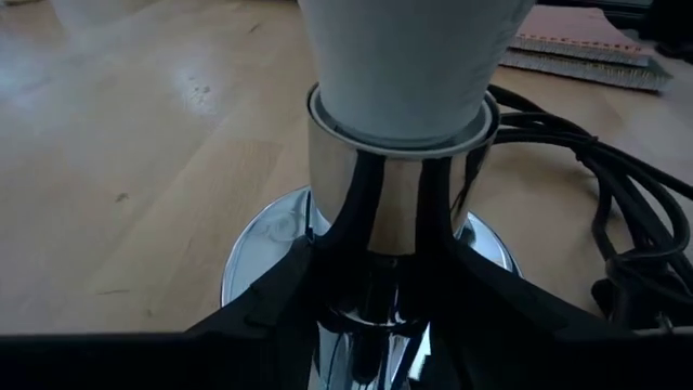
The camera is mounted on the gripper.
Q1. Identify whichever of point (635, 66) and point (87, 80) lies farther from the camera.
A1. point (635, 66)

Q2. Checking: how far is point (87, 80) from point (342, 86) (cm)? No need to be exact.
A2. about 26 cm

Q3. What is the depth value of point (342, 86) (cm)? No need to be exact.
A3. about 6 cm

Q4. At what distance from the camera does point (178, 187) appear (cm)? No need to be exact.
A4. about 17 cm

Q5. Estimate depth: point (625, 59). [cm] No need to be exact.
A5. about 29 cm

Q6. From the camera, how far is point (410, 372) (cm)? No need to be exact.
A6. about 9 cm

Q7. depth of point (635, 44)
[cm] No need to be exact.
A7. about 30 cm

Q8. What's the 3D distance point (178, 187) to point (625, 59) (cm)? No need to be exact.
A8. about 36 cm

